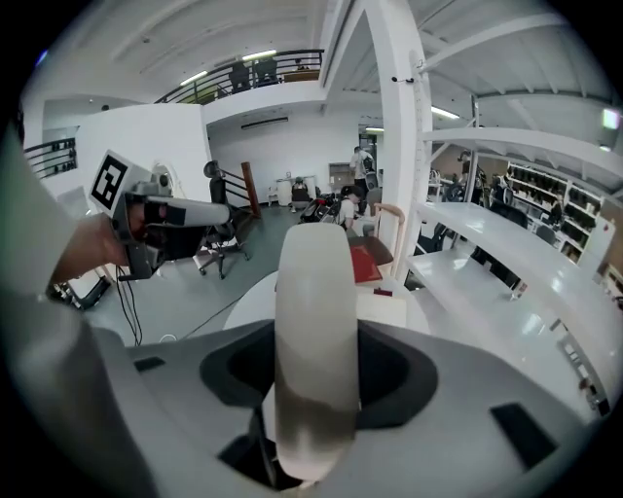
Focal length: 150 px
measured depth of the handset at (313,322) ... 0.07 m.
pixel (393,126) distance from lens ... 0.68 m.
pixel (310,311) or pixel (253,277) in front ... Pixel (310,311).
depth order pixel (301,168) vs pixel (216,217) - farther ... Pixel (301,168).
